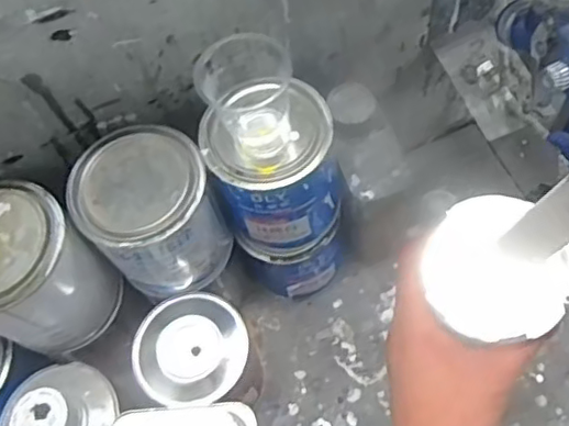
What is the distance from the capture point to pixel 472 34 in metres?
0.628

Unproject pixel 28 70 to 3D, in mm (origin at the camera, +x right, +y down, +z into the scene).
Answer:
(-180, -102, 476)

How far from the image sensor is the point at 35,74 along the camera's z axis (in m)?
0.481

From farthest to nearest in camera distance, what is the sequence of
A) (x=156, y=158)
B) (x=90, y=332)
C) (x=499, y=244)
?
(x=90, y=332)
(x=156, y=158)
(x=499, y=244)

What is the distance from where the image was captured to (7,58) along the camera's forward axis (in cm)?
46.0

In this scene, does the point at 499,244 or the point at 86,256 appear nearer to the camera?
the point at 499,244

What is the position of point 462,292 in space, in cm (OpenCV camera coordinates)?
(10.8, 4.7, 39.3)

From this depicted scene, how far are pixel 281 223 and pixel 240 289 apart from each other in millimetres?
177

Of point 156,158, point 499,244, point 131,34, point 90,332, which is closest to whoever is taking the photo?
point 499,244

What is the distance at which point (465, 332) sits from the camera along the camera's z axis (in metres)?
0.380

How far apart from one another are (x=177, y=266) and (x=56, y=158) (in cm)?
13.7

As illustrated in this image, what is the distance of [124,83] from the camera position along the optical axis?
523 millimetres

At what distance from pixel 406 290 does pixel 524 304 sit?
0.070 metres

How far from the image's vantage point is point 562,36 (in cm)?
45.0

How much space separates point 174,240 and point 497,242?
0.254 metres

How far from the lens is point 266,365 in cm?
72.6

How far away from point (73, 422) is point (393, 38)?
0.438m

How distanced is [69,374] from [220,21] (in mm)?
329

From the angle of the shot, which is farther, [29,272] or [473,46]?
[473,46]

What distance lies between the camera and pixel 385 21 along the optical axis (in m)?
0.586

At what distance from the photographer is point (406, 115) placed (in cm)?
73.1

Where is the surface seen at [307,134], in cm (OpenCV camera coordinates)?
(1.9, -6.5, 53.8)
